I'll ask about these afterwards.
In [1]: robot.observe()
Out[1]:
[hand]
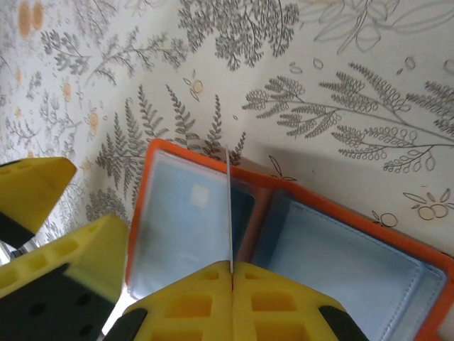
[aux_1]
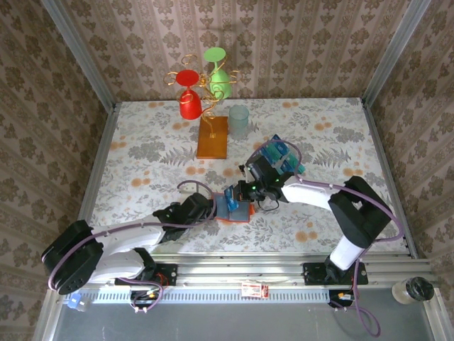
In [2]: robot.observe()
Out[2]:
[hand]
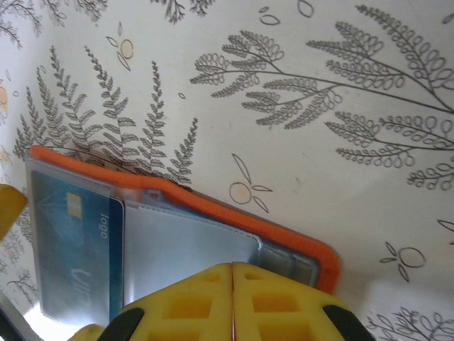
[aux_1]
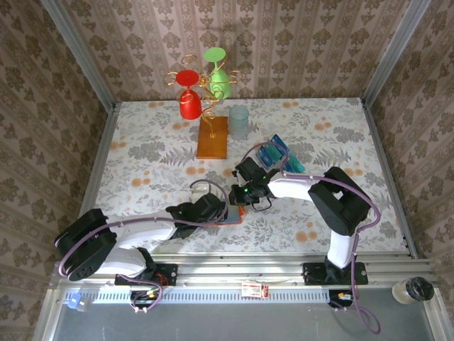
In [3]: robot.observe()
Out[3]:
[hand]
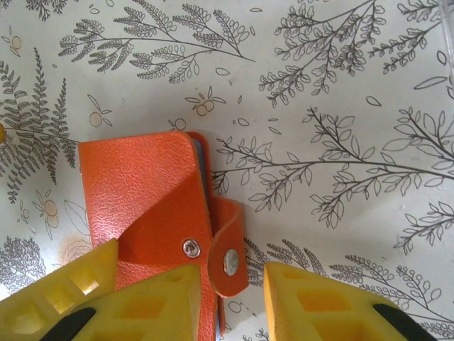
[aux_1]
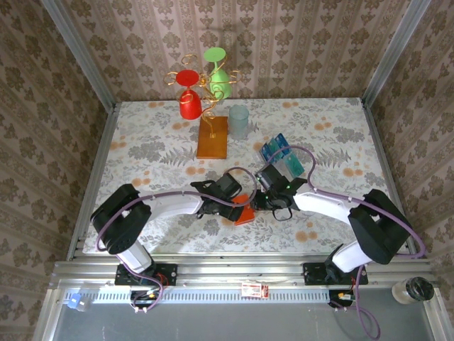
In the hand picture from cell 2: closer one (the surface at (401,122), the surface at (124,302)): surface at (401,122)
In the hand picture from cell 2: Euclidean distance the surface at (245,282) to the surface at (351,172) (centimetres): 4.1
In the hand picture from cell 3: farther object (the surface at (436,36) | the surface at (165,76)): surface at (165,76)
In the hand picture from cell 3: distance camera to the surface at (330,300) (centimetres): 7.1
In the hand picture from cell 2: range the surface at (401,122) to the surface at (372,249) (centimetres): 3.5
